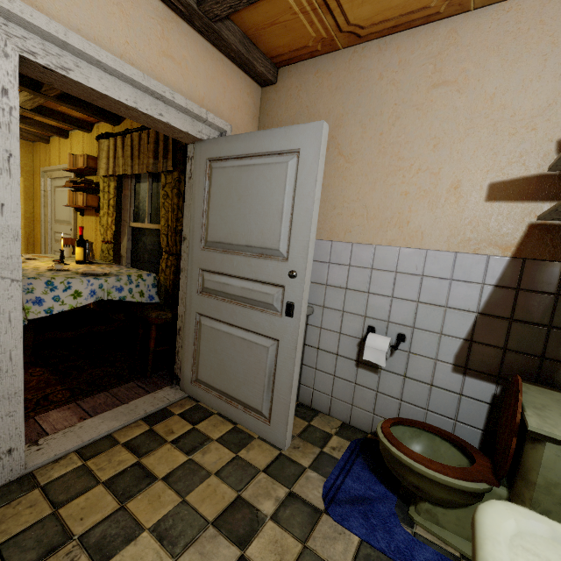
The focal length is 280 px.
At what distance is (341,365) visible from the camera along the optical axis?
2.31m

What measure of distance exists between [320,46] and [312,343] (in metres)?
2.36

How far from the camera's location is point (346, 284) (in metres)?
2.24

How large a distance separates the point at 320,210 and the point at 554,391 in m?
1.81

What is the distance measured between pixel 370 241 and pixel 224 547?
1972mm

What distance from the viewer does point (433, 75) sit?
1.84 meters

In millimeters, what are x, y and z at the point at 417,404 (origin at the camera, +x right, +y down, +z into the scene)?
(979, 885, 2002)

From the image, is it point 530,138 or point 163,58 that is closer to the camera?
point 530,138

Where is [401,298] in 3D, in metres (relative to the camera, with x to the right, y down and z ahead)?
(0.88, 0.13, 2.02)

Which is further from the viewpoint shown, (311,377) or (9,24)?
(311,377)

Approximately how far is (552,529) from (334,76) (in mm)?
2672

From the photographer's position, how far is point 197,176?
7.25 ft

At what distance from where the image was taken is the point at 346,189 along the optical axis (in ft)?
7.23

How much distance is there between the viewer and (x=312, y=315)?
243 cm

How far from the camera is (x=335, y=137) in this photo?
2.23 m

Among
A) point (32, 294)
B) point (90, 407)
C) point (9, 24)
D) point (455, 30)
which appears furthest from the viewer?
point (32, 294)

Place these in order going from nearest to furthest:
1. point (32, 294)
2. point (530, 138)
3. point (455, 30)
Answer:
point (530, 138)
point (455, 30)
point (32, 294)

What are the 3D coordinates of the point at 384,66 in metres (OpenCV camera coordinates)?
(0.74, -1.53, 2.01)

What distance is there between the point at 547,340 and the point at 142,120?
2.86m

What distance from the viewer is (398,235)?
2.01 m

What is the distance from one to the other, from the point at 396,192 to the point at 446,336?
105cm

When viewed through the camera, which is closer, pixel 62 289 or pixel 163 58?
pixel 163 58

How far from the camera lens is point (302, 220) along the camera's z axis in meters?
1.72
